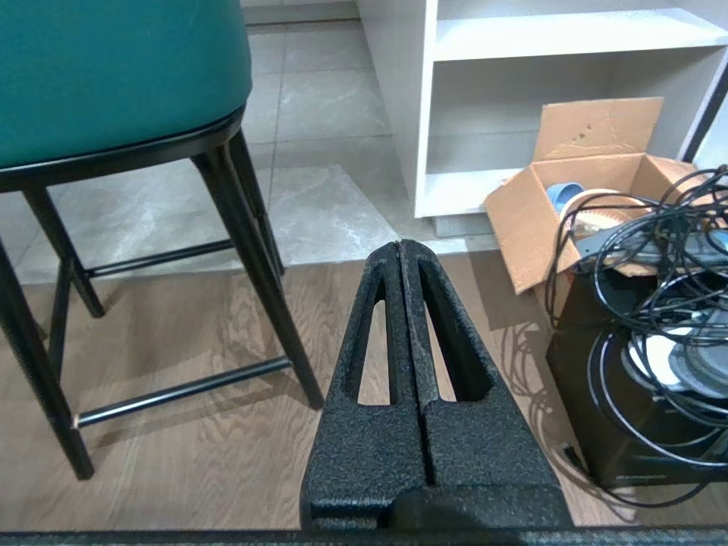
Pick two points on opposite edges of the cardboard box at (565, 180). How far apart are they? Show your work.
True span ≈ 40.0 cm
Opposite edges: (495, 234), (661, 107)
Apparent span = √((661 − 495)² + (234 − 107)²) = 209 px
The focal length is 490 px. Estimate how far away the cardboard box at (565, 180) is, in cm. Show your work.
Distance = focal length × true span / apparent span = 490 × 40.0 / 209 = 93.8 cm
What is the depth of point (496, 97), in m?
1.271
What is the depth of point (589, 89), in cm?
125.6
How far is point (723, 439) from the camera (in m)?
0.614
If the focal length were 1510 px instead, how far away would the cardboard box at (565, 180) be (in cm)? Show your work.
Distance = focal length × true span / apparent span = 1510 × 40.0 / 209 = 289.0 cm
